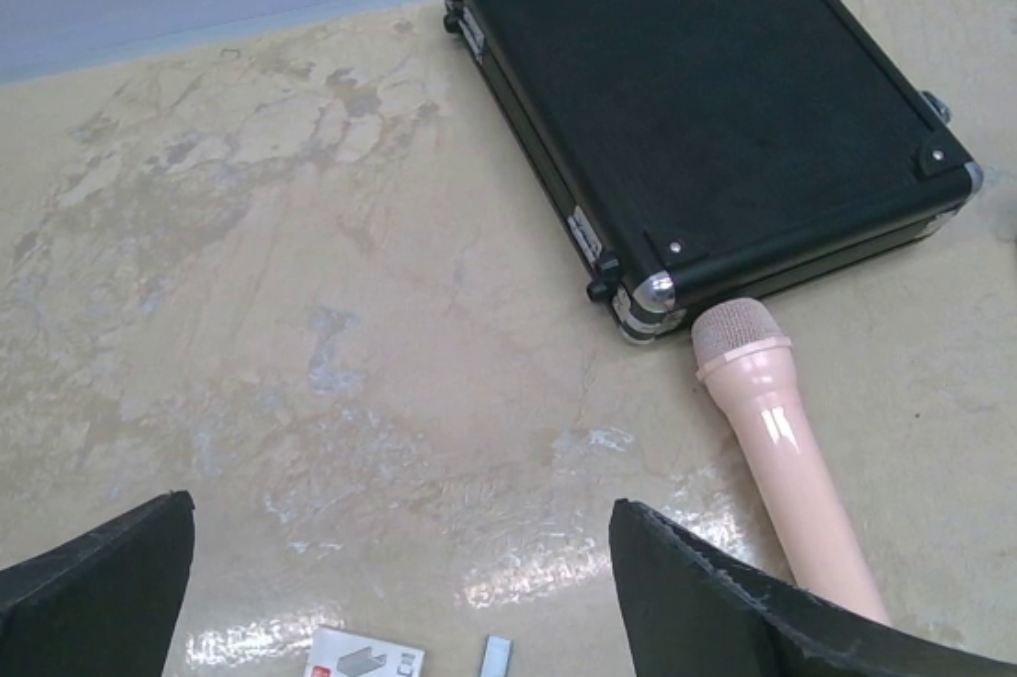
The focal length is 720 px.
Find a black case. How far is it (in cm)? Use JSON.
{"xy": [705, 116], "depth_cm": 39.6}
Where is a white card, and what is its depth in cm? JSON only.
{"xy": [365, 668], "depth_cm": 33.7}
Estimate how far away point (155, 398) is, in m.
0.410
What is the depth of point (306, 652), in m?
0.356
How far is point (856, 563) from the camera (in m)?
0.336
